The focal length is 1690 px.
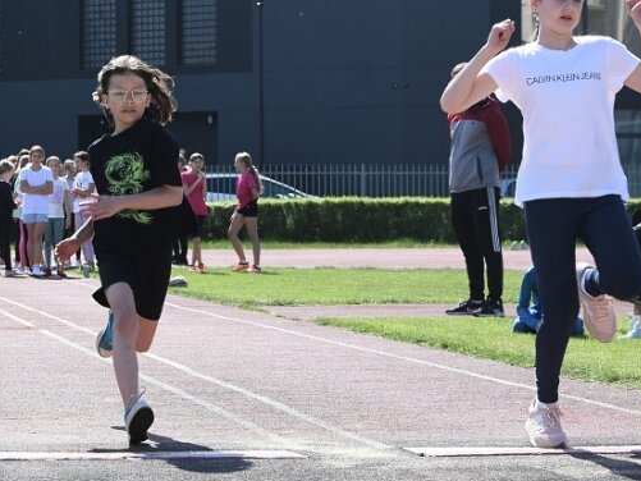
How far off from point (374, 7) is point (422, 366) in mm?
43322

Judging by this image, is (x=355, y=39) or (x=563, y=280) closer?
(x=563, y=280)

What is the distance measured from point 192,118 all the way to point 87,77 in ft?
13.0

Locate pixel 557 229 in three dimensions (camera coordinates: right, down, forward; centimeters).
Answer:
(103, -5, 744)

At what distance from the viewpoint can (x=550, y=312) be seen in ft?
24.9

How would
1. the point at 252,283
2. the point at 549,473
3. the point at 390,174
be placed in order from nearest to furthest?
the point at 549,473
the point at 252,283
the point at 390,174

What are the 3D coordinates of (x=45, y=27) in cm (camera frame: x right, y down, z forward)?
(-960, -744, 5882)

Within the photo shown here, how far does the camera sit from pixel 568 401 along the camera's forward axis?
9426mm

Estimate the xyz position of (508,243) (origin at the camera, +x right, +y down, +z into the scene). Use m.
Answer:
(4.39, 0.08, 39.63)

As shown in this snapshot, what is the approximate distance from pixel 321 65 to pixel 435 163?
4852mm

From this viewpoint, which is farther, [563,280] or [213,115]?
[213,115]

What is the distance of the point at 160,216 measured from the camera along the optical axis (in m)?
7.87

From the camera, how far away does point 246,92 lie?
185ft

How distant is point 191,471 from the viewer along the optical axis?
22.3ft

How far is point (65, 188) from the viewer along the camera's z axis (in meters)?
26.9

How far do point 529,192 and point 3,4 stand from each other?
54039 mm

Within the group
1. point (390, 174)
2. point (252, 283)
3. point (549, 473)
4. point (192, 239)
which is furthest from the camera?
point (390, 174)

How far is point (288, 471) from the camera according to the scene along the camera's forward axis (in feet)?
22.4

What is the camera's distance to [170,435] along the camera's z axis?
7932mm

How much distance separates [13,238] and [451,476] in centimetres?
2141

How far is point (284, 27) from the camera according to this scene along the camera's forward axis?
5530 cm

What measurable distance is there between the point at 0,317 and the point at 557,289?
30.9ft

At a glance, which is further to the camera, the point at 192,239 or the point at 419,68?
the point at 419,68
